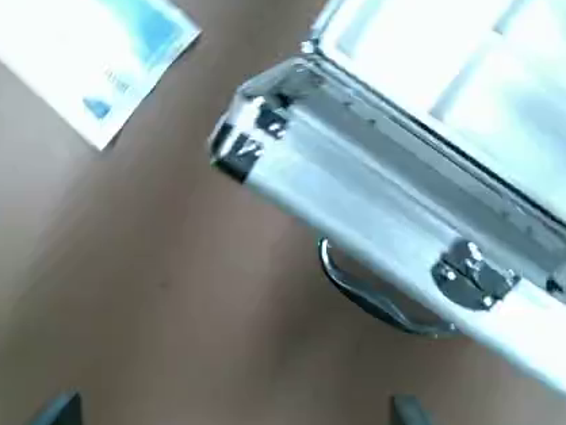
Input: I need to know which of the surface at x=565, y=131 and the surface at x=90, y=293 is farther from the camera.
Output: The surface at x=90, y=293
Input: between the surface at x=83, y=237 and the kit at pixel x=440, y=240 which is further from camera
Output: The surface at x=83, y=237
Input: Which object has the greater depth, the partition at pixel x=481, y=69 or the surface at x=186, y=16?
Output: The surface at x=186, y=16
